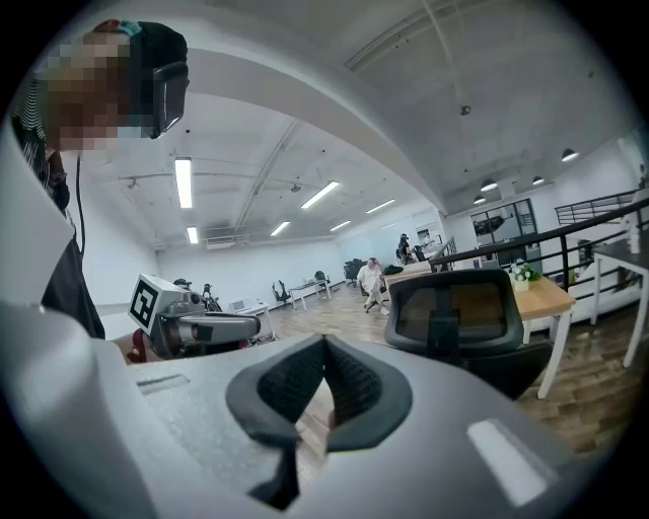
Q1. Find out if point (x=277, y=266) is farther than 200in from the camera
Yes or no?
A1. yes

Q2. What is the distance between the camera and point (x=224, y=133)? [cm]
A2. approx. 160cm

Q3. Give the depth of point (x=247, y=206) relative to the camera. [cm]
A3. approx. 381cm

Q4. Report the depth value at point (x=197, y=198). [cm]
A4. approx. 277cm

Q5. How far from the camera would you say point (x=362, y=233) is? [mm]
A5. approx. 6280mm

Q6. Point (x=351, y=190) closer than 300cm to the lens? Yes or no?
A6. no

